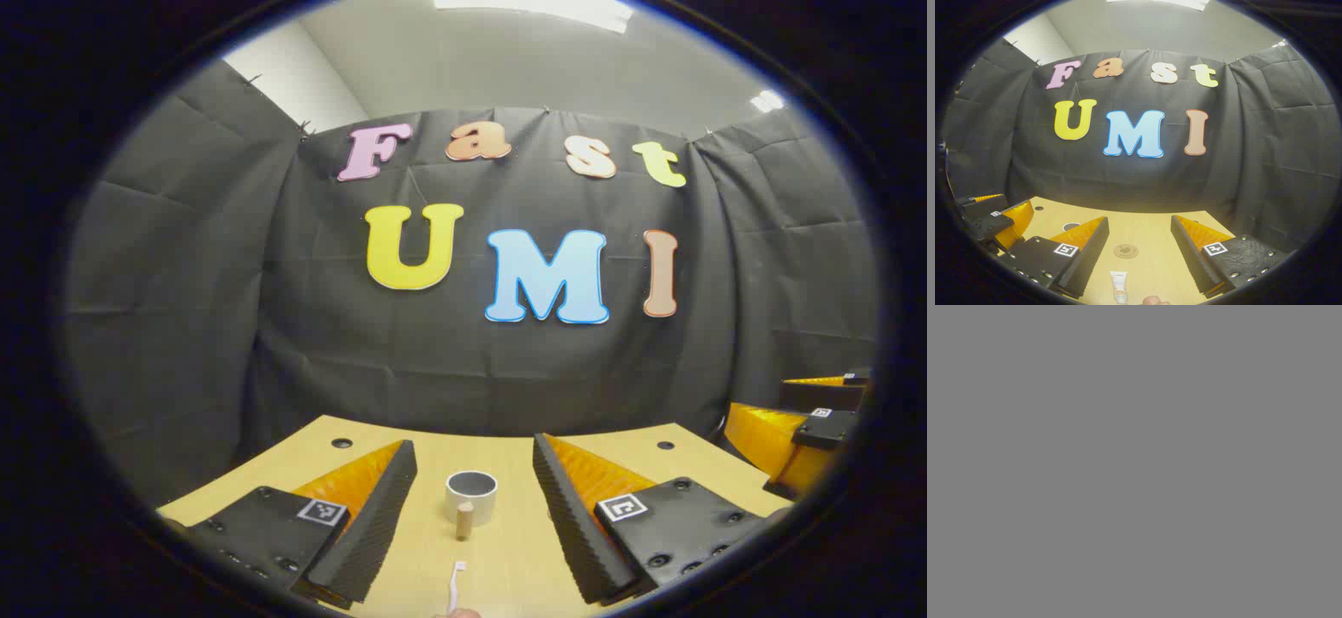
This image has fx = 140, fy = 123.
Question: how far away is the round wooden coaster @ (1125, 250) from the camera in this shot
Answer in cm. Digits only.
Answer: 36.8

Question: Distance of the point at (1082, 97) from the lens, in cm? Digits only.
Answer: 85.5

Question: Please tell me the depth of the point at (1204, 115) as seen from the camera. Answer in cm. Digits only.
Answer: 79.8

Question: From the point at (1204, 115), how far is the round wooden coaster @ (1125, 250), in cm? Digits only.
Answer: 93.9

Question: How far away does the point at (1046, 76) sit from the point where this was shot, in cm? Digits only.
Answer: 83.1

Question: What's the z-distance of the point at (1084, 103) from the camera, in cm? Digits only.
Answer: 85.0

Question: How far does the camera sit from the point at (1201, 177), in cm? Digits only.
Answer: 78.3

